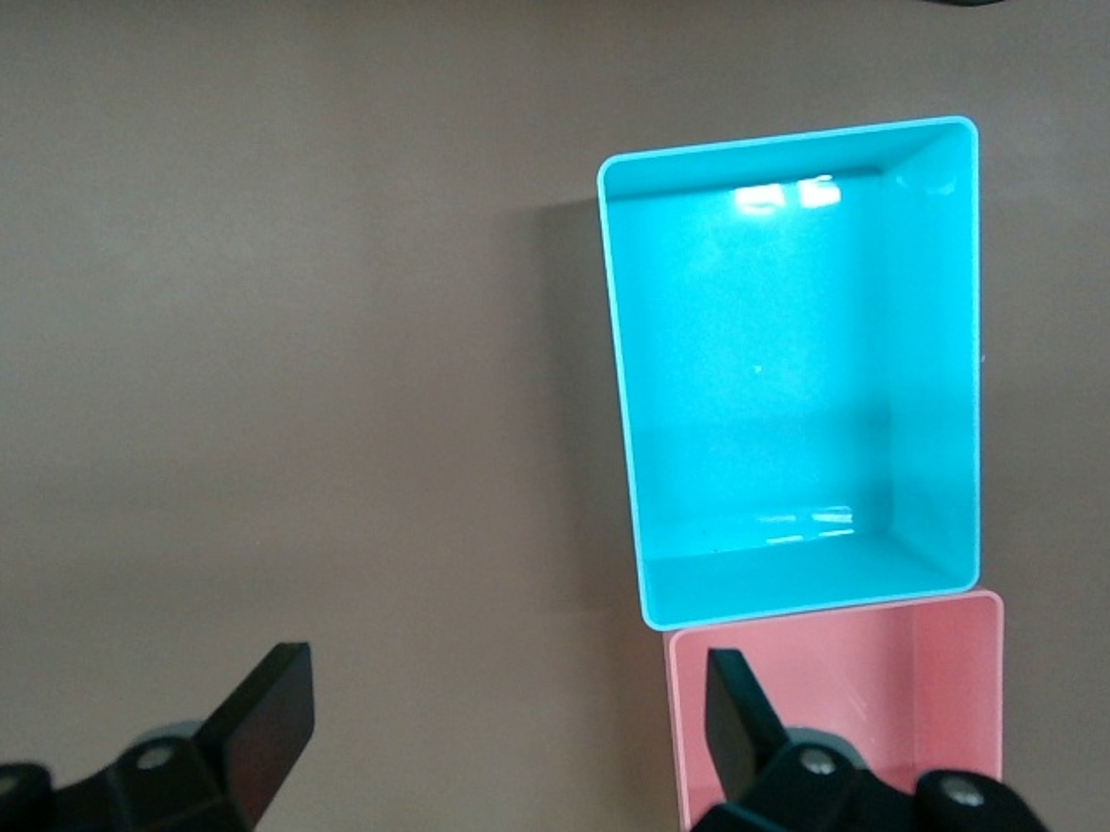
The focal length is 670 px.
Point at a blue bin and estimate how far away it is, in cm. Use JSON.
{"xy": [795, 273], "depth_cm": 52.9}
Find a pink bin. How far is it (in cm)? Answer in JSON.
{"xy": [899, 676], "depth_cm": 59.2}
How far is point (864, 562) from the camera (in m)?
0.520
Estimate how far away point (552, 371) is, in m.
0.537
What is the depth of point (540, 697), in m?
0.585
